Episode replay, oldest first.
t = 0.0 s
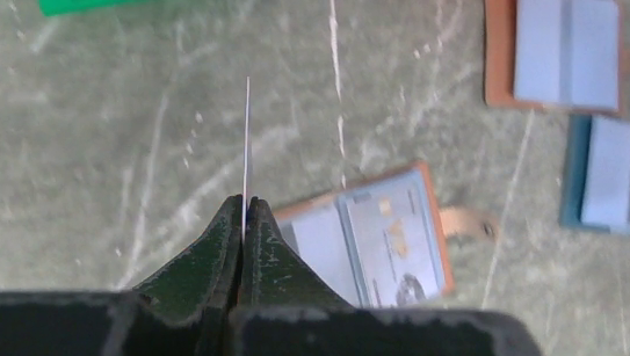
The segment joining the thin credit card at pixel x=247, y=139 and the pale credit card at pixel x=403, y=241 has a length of 13.5 cm.
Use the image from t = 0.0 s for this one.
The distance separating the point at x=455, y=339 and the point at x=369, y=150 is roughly 33.5 cm.
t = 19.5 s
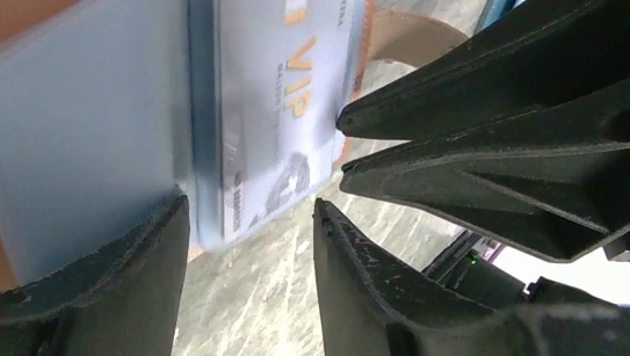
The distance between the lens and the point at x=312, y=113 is 16.4 cm.
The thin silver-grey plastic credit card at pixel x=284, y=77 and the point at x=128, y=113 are 5.0 cm apart.
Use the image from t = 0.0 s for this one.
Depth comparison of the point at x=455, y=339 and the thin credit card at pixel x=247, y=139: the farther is the thin credit card at pixel x=247, y=139.
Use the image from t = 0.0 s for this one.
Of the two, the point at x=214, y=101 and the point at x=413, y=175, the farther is the point at x=413, y=175.
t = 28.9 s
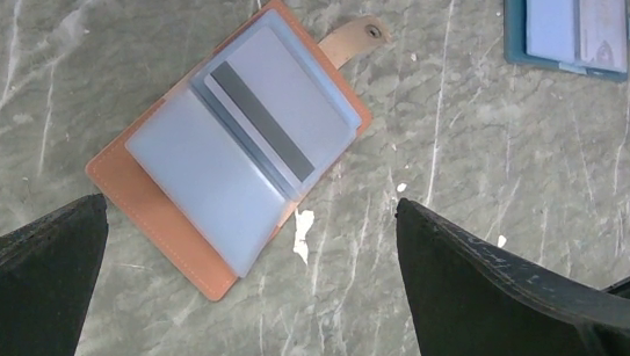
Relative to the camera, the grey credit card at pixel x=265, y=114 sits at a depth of 29.4 cm.
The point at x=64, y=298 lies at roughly 11.6 cm from the camera.
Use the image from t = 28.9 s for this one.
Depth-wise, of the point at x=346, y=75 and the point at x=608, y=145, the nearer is the point at x=346, y=75.
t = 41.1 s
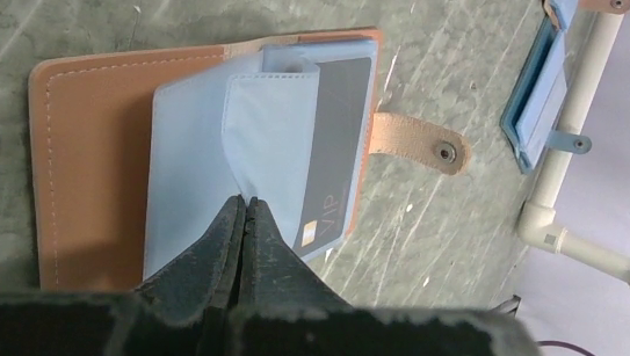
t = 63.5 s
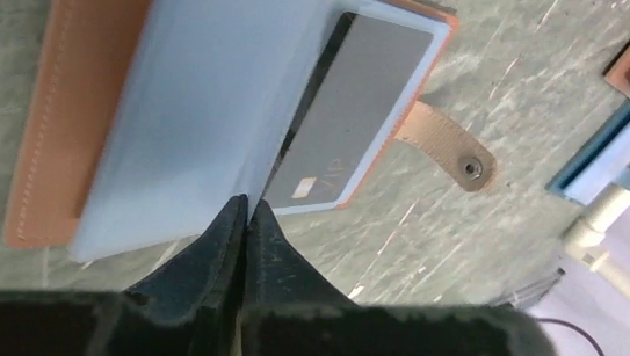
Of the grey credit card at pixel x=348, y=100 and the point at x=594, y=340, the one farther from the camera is the point at x=594, y=340.
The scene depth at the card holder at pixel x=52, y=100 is 12.3 cm.
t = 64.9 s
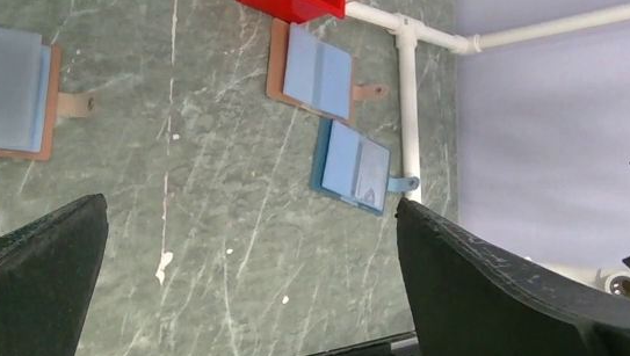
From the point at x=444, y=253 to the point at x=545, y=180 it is 86.4 cm.
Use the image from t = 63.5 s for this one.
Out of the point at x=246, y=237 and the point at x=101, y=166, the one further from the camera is the point at x=101, y=166.
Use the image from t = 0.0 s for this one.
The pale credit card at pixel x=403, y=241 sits 36.7 cm from the camera.
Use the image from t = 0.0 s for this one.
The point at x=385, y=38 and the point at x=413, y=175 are 10.2 cm apart.
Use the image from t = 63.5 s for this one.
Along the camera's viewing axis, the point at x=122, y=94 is 13.4 cm out.
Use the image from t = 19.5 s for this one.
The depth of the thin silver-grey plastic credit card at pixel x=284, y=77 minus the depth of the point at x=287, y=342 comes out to -13.9 cm.
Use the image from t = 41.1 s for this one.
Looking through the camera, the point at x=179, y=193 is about 15.5 cm away.
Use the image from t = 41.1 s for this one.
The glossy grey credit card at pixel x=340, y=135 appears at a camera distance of 21.2 cm.
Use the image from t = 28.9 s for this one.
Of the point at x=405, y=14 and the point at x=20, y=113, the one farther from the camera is the point at x=405, y=14.
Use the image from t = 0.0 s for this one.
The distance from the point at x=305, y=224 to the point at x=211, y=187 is 6.7 cm.
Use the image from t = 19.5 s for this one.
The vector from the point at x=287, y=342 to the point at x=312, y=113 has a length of 16.3 cm.
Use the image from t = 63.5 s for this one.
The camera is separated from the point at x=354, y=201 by 27.1 cm.
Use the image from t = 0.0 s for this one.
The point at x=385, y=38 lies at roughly 36.7 cm from the camera.
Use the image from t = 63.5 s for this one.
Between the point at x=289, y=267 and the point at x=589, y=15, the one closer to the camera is the point at x=289, y=267.
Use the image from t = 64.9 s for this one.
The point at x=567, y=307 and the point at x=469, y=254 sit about 2.8 cm from each other.
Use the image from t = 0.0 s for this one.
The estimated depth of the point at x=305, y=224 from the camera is 33.7 cm.
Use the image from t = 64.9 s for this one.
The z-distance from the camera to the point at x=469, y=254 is 10.2 cm.
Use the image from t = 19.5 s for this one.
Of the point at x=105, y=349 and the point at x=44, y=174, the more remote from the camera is the point at x=44, y=174.
